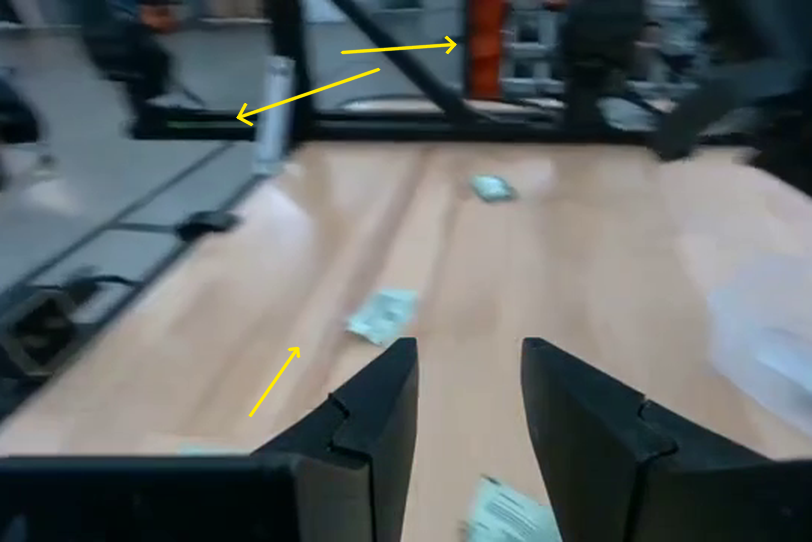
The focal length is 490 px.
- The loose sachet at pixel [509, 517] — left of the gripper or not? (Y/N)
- N
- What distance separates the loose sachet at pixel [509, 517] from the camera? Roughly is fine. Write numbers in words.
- nine inches
